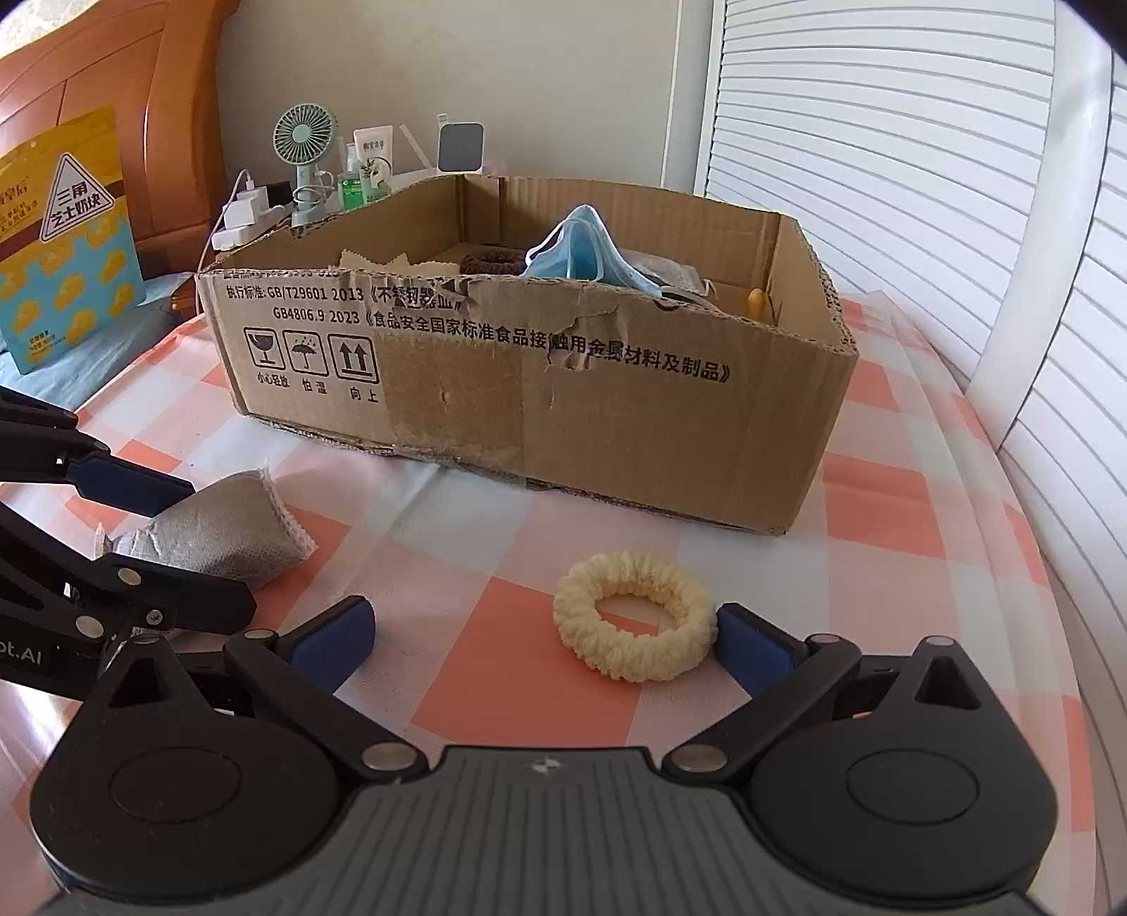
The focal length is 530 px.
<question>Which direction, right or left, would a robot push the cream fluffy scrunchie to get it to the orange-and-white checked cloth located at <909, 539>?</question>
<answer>right</answer>
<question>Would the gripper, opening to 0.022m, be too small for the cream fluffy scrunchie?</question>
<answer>yep</answer>
